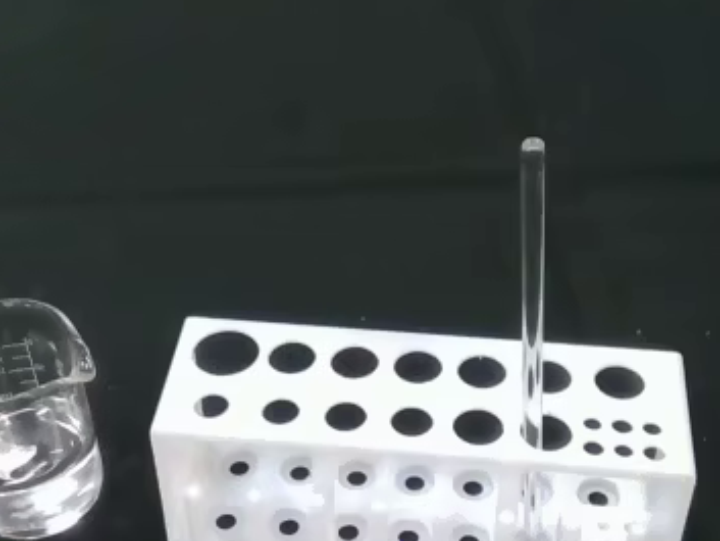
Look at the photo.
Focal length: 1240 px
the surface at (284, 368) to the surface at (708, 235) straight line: 31 cm
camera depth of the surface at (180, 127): 84 cm
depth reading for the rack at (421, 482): 56 cm
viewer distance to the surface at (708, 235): 75 cm
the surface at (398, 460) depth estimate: 52 cm
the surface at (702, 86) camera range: 87 cm
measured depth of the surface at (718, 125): 84 cm
